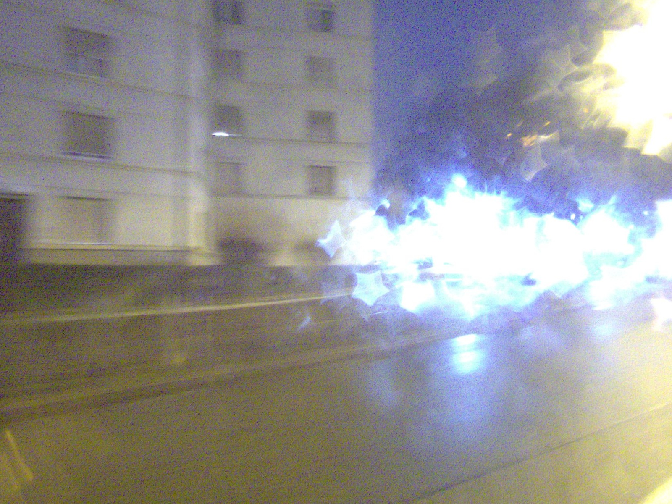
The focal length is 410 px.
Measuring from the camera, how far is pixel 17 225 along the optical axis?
14.7 meters

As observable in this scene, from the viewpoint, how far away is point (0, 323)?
8.43 meters

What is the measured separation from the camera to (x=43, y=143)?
14.9 metres

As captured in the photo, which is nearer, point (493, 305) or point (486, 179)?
point (493, 305)

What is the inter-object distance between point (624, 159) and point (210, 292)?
28.2m

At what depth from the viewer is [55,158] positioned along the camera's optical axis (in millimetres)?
15011

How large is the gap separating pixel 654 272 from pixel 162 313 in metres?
33.8

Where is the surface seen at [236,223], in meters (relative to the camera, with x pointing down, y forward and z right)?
(-0.95, 14.46, -3.48)

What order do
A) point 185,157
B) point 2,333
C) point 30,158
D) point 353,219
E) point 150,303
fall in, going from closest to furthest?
point 2,333
point 150,303
point 30,158
point 185,157
point 353,219

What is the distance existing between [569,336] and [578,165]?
91.8 feet

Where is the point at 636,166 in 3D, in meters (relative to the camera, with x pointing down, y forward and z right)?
(-6.63, 33.09, 24.22)

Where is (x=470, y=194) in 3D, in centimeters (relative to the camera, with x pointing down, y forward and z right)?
(-630, 4685, 1525)

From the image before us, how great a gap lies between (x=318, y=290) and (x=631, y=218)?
111ft

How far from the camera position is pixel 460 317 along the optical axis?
9.32 meters

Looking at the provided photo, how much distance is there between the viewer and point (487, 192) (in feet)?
156

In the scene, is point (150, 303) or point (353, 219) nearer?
point (150, 303)

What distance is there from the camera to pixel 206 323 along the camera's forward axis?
361 inches

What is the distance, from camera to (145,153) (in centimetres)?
1649

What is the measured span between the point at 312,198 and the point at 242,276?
468 inches

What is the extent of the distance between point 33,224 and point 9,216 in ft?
2.64

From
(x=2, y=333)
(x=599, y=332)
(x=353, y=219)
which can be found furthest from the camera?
(x=353, y=219)

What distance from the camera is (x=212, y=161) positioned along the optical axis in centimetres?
2266

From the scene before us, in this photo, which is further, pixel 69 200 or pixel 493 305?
pixel 69 200
